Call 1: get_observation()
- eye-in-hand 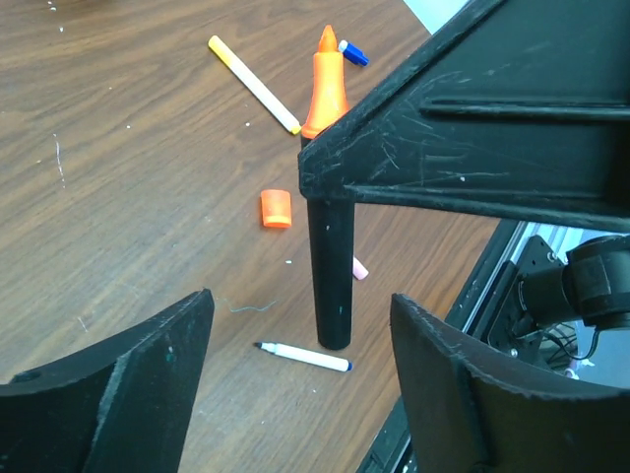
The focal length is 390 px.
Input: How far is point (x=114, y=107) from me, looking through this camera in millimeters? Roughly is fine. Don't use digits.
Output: Three hundred fourteen millimetres.
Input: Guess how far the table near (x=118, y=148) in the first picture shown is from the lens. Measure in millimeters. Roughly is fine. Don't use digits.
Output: Three hundred five millimetres.
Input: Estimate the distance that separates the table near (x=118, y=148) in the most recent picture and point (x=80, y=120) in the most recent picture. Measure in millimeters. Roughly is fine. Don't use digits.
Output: Thirty-four millimetres.
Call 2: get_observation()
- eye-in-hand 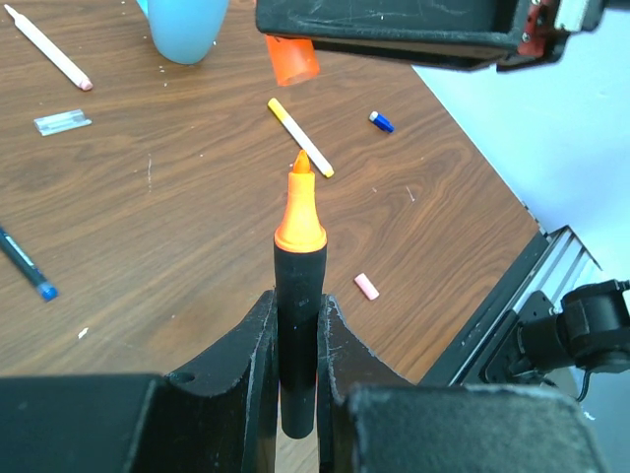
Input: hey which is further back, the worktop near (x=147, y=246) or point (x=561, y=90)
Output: Point (x=561, y=90).
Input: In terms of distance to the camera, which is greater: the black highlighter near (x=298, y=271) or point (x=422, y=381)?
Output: Point (x=422, y=381).
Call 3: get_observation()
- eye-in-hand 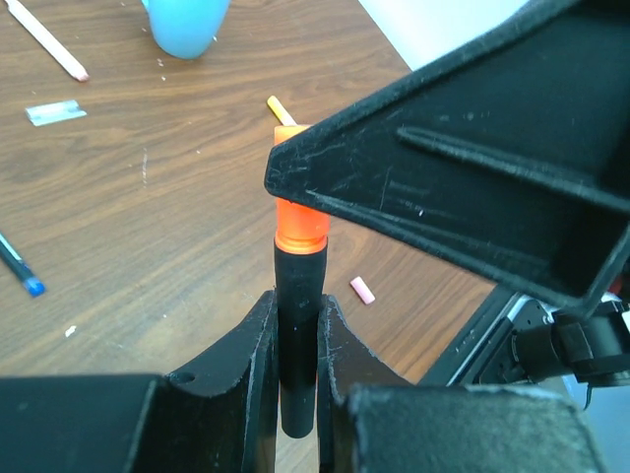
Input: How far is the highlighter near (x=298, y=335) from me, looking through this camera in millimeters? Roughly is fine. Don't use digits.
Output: One hundred twenty-one millimetres.
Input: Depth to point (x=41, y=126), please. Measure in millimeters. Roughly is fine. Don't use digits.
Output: Three hundred thirty-six millimetres.
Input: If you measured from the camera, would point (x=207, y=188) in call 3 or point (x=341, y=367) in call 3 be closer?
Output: Point (x=341, y=367) in call 3.
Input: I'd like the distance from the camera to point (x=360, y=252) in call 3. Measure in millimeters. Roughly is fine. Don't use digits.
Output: Four hundred fifty-two millimetres.
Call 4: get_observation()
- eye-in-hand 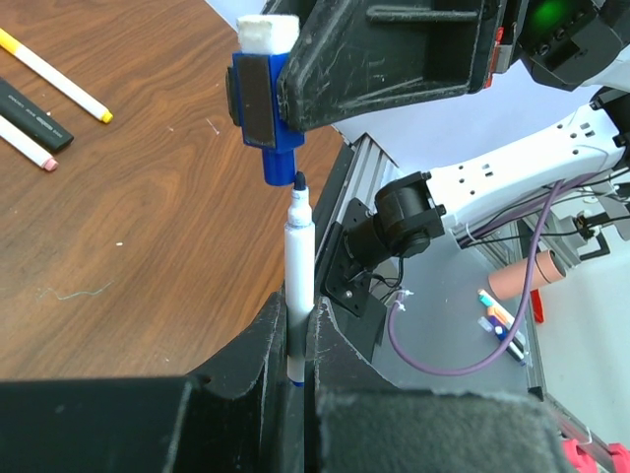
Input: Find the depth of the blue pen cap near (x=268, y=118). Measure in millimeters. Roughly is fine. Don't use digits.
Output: Eighty-nine millimetres.
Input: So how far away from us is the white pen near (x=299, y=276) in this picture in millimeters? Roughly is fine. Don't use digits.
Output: One hundred eighteen millimetres.
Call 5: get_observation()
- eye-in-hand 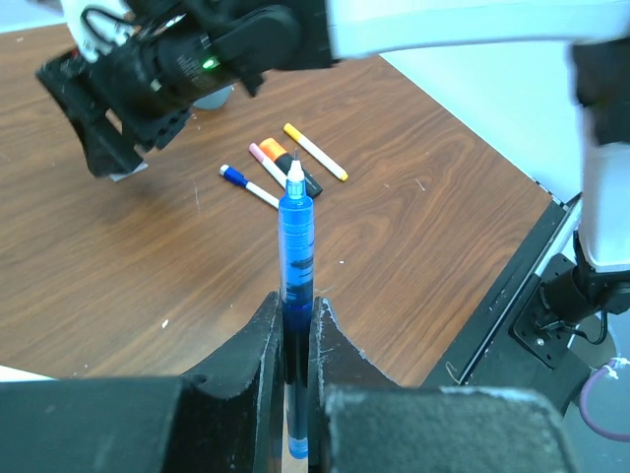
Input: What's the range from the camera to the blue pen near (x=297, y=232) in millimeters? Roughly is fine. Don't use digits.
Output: One hundred three millimetres.
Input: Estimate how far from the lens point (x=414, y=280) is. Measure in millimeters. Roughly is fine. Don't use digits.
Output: Four hundred ninety-eight millimetres.
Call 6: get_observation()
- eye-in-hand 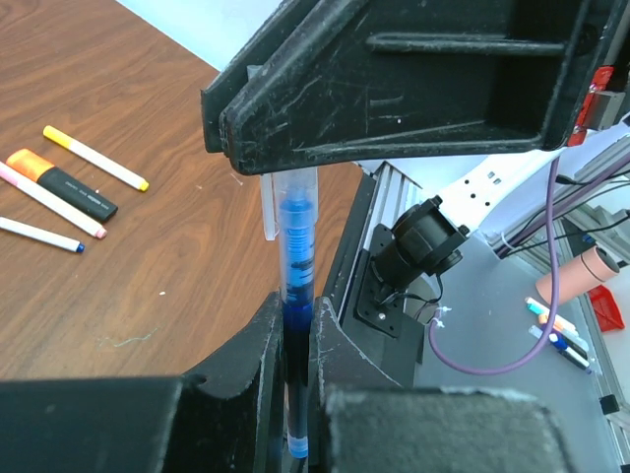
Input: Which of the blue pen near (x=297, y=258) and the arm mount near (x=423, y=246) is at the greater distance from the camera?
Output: The arm mount.
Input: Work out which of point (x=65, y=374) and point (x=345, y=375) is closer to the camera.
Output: Point (x=345, y=375).
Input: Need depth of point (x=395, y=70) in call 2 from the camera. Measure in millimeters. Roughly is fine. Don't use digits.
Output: Six hundred sixty-four millimetres.
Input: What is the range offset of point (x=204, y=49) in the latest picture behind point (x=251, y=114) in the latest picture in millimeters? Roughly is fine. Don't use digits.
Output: Six hundred fifty-six millimetres.
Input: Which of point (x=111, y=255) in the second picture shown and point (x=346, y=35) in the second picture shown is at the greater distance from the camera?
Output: Point (x=111, y=255) in the second picture shown.
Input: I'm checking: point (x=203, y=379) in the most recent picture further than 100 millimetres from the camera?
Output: Nope.
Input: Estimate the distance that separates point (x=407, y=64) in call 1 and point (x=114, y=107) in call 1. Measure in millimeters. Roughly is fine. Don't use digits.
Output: Three hundred two millimetres.
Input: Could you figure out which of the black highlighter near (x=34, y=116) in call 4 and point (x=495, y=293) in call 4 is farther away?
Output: Point (x=495, y=293) in call 4.
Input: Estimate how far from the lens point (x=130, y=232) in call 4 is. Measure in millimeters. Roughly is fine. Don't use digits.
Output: Three hundred fifty-three millimetres.
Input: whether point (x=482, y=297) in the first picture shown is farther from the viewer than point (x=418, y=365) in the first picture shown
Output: Yep.
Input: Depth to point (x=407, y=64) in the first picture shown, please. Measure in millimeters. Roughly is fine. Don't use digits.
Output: Ninety millimetres.
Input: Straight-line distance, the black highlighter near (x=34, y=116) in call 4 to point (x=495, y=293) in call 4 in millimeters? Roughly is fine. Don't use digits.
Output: Eight hundred twenty-seven millimetres.
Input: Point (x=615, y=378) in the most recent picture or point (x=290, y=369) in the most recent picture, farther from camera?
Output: Point (x=615, y=378) in the most recent picture.
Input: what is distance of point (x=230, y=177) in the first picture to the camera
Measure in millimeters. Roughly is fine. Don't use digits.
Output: Three hundred forty-four millimetres.
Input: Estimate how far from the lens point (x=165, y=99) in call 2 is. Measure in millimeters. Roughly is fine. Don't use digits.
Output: Four hundred twenty-one millimetres.
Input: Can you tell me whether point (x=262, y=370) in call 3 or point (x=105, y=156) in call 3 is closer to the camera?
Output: Point (x=262, y=370) in call 3.
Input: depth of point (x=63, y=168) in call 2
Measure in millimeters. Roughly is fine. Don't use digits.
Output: Three hundred forty millimetres.
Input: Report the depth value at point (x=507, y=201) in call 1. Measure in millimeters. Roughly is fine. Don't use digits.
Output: Ninety-two millimetres.
